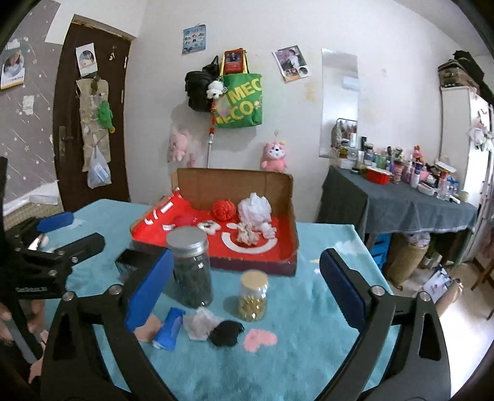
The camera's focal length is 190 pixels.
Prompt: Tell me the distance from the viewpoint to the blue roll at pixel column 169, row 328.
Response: 8.0 in.

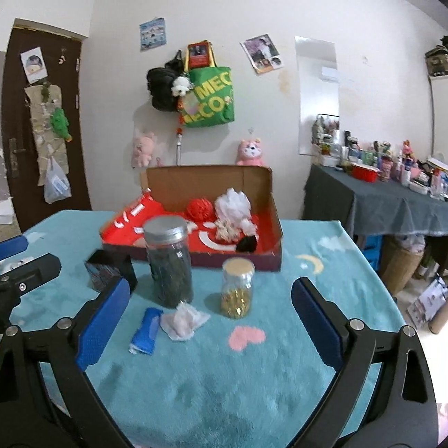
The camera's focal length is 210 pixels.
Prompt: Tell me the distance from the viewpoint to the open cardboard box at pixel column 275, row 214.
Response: 16.8 in.

